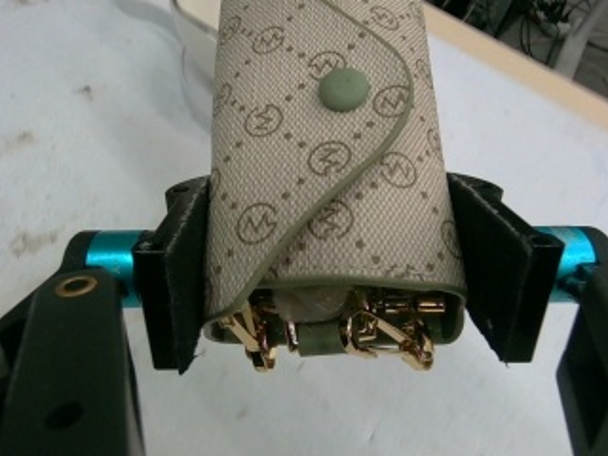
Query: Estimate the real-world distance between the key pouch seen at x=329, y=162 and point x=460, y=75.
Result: 0.279 metres
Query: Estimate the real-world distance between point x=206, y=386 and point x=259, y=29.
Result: 0.140 metres
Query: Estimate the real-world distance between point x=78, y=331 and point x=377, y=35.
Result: 0.094 metres
